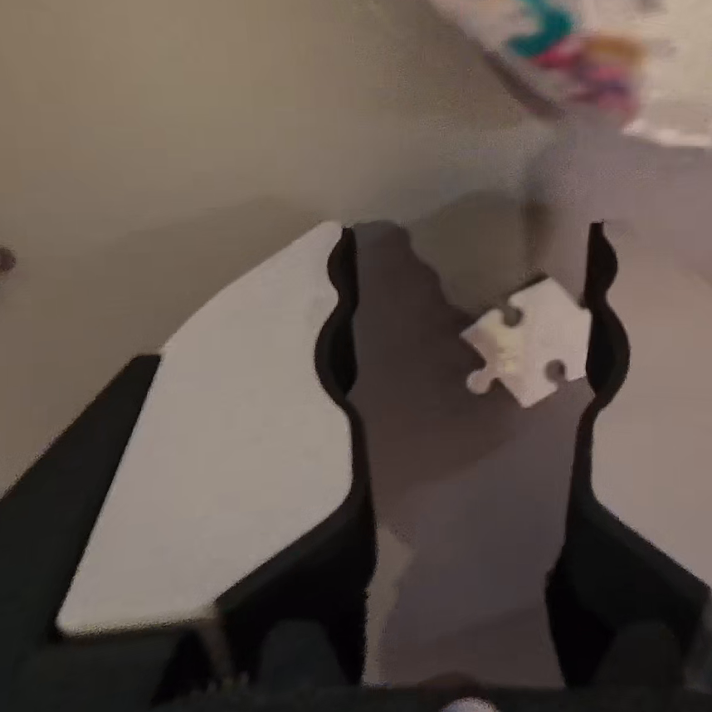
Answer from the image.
Prompt: Which is nearest the camera out of the spot at pixel (143,40) and the spot at pixel (50,473)?
Response: The spot at pixel (50,473)

Prompt: Work out how far the spot at pixel (143,40) is from the spot at pixel (50,473).
Response: 10.0 centimetres

Prompt: What is the distance between the camera and the spot at pixel (333,393)?
Response: 9.2 centimetres

Prompt: Work out which of the spot at pixel (602,688) and the spot at pixel (108,561) is closer to the camera.
Response: The spot at pixel (602,688)

Prompt: I need to know if the spot at pixel (499,176) is closer than 8 centimetres to the camera. True or false?
Response: False

Prompt: The spot at pixel (95,96) is how far from the camera?
Response: 14.9 centimetres

